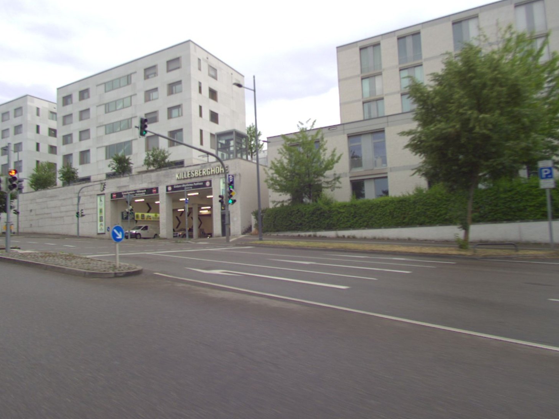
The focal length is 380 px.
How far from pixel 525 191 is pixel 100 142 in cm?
4939

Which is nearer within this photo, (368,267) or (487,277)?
(487,277)

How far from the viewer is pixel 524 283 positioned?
8.18 m

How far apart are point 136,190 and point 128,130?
12.0 m

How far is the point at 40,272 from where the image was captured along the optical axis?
31.6 ft

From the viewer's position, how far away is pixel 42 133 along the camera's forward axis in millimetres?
61625

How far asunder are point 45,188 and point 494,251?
5367cm

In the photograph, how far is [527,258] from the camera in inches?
520

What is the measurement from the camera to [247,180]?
36981mm

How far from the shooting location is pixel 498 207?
19.3 meters

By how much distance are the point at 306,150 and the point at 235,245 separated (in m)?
9.23

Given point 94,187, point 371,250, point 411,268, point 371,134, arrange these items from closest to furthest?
point 411,268 → point 371,250 → point 371,134 → point 94,187

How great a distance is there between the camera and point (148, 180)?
133ft

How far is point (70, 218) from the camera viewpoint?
46.1m

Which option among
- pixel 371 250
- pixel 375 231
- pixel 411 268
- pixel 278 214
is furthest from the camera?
pixel 278 214

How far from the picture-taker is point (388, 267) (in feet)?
36.1

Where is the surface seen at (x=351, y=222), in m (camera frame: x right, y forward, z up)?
(4.45, 24.30, -0.79)

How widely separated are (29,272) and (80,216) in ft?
115

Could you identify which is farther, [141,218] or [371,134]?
[141,218]

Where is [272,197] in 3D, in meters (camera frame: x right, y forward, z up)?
(-0.64, 33.89, 1.02)

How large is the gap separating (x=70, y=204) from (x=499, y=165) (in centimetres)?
4670

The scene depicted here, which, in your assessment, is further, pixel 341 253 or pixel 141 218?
pixel 141 218

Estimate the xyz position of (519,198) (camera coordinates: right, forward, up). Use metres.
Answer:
(11.08, 18.68, 0.49)
